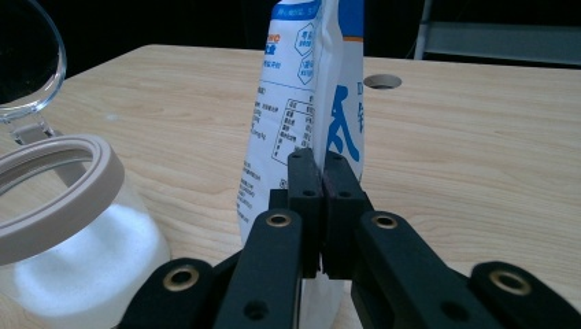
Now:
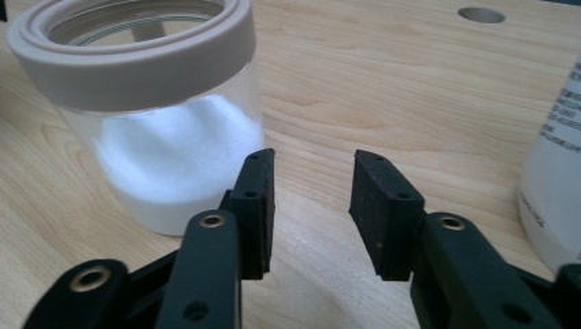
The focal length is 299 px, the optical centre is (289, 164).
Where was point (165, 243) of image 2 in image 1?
out of view
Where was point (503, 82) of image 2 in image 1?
[386, 148]
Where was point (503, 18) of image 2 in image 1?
[400, 82]
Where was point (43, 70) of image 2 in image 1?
out of view
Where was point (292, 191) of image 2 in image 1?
hidden
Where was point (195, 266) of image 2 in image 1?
on the gripper
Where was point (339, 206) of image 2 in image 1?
hidden
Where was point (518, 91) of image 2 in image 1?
[397, 154]
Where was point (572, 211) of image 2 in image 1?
hidden
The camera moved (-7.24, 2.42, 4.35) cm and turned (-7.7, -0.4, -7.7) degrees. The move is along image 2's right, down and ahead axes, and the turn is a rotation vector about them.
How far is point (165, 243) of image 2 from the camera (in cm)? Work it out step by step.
Match in image 1: out of view, so can't triangulate
Depth ≈ 14.2 cm
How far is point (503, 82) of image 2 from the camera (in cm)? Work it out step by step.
Match in image 1: (386, 148)
Lens distortion: small
Corrected for the turn = (386, 148) rotated by (7.7, 0.4, 7.7) degrees = (394, 121)
Disparity in x = 394 - 503 = -109 px
Pixels from centre = 394 - 289 = 105 px
Depth = (focal length · move right - pixels from centre · move ahead) / disparity = (299 · (-7.24) - 105 · 4.35) / (-109) = (-2164.76 - 456.75) / (-109) = -2621.51 / (-109) = 24.1 cm
